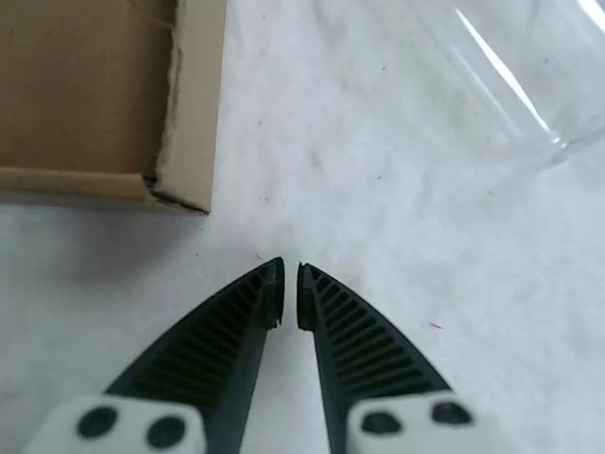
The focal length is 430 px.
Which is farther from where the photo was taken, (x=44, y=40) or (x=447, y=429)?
(x=44, y=40)

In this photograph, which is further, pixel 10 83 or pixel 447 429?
pixel 10 83

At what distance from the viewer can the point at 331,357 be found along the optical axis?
0.316 feet

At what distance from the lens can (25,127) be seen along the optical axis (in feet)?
0.516

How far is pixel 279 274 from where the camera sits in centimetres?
13.5

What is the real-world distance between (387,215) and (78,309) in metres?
0.117

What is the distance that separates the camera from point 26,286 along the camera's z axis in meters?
0.156

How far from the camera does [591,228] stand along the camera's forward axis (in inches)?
6.03

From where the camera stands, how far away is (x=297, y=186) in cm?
15.7

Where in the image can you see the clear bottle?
(510, 75)

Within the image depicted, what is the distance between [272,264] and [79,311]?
0.077m

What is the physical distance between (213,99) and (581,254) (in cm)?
14.0

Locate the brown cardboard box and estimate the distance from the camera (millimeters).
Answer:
[188, 141], 114 millimeters

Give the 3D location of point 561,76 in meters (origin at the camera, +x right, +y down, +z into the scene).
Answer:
(0.092, -0.056, 0.157)

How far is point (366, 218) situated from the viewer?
15.5 centimetres

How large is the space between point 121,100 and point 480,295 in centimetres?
14.9

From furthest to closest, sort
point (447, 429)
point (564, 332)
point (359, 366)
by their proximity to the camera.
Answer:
point (564, 332) → point (359, 366) → point (447, 429)

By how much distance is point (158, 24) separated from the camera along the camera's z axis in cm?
16.2

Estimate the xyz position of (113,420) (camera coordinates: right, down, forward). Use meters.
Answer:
(-0.034, 0.033, 0.073)
